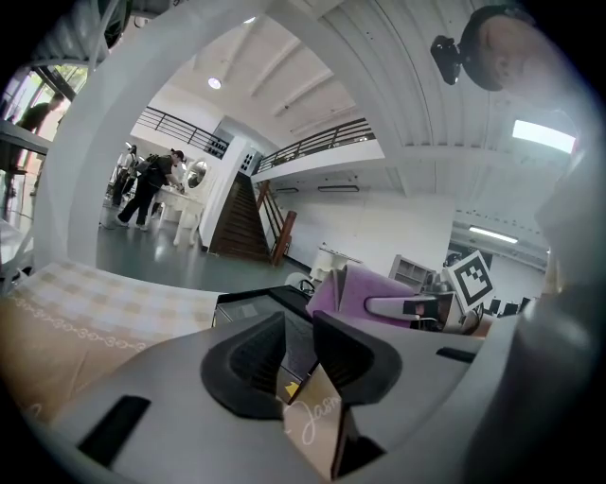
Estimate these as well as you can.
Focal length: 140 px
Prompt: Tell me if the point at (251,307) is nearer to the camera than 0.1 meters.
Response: no

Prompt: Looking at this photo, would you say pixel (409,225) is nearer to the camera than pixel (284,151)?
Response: yes

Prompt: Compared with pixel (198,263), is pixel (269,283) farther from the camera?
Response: yes

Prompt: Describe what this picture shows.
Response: A fisheye view from a gripper with black fingers shows a large white room with a staircase, an upper level with railings, a checked cloth, a purple item and a few people.

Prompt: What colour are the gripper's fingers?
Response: The gripper's fingers are black.

